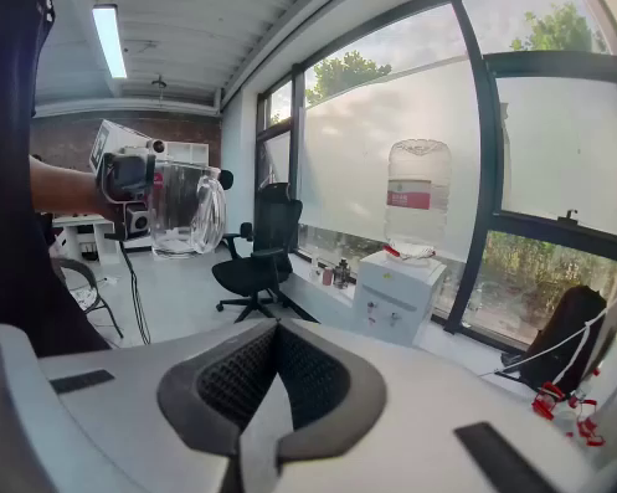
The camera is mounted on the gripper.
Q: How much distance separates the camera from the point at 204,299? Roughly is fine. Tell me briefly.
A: Roughly 1.8 m.
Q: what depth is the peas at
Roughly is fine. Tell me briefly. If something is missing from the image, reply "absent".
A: absent
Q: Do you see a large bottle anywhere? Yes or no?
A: Yes.
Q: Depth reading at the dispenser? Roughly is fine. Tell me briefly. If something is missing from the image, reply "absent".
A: Close to 0.7 m.
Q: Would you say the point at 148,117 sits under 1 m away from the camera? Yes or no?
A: No.
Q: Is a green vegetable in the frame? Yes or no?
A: No.
